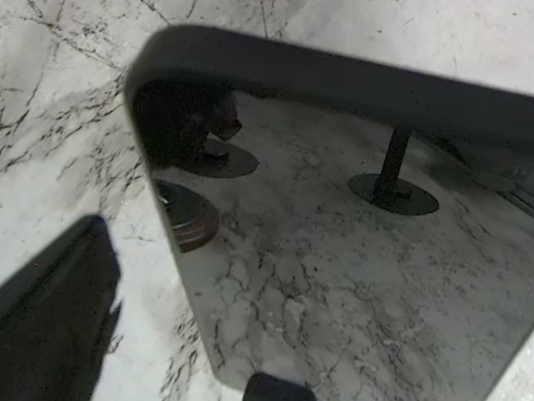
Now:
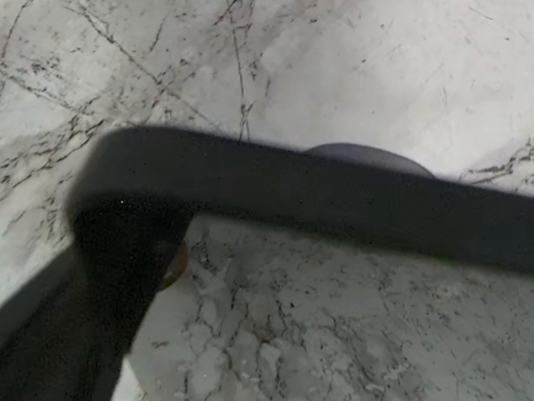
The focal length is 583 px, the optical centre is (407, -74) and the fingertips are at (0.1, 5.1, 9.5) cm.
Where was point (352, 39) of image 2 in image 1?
[369, 11]
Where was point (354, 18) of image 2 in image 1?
out of view
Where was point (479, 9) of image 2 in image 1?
out of view
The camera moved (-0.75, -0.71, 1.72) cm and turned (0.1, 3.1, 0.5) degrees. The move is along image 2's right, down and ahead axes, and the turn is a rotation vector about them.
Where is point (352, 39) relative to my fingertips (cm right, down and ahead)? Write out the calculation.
Same point in image 1: (369, 11)
Lens distortion: small
Corrected for the turn = (369, 11) rotated by (-0.1, -3.1, -0.5) degrees = (338, 13)
Parallax in y = 13 - 39 = -26 px
Pixels from centre = 13 - (-74) = 87 px
Depth = (focal length × move down - pixels from centre × move ahead) / parallax = (583 × (-0.71) - 87 × 1.72) / (-26) = (-413.93 - 149.64) / (-26) = -563.57 / (-26) = 21.7 cm
Right of the camera ≈ -2.1 cm
Down from the camera ≈ 3.9 cm
From the fingertips = (right, down, depth) - fingertips = (-2.1, 3.9, 21.7) - (0.1, 5.1, 9.5) = (-2.2, -1.2, 12.2) cm
Between the fingers? no
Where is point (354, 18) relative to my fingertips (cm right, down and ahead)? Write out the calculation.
Same point in image 1: out of view, so can't triangulate
Depth ≈ 22.6 cm
Right of the camera ≈ -2.1 cm
Down from the camera ≈ 3.3 cm
From the fingertips = (right, down, depth) - fingertips = (-2.1, 3.3, 22.6) - (0.1, 5.1, 9.5) = (-2.2, -1.8, 13.1) cm
Between the fingers? no
